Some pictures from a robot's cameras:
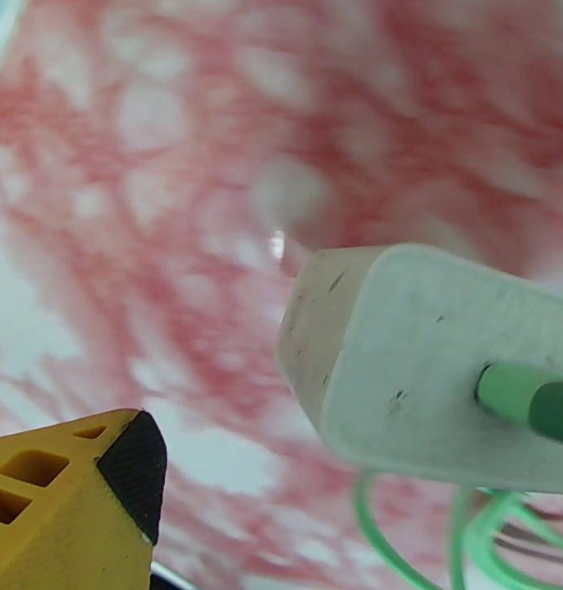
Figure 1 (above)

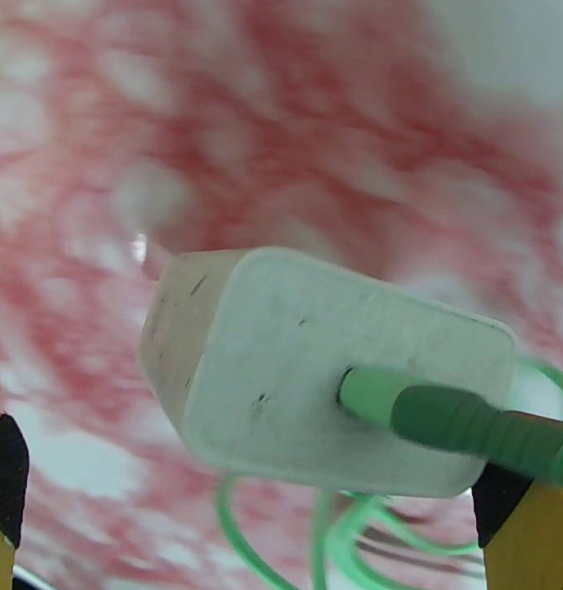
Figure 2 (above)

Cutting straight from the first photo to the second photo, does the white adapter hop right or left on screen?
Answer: left
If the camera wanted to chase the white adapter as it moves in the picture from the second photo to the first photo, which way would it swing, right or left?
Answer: right
